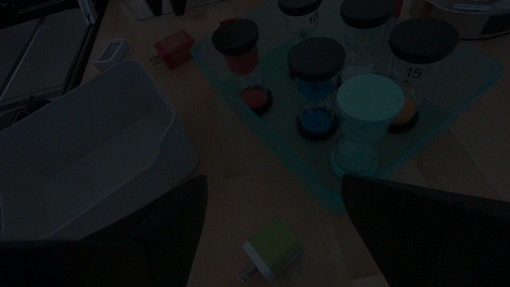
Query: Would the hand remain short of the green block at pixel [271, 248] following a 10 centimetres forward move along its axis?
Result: No.
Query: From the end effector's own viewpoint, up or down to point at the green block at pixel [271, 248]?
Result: Down.
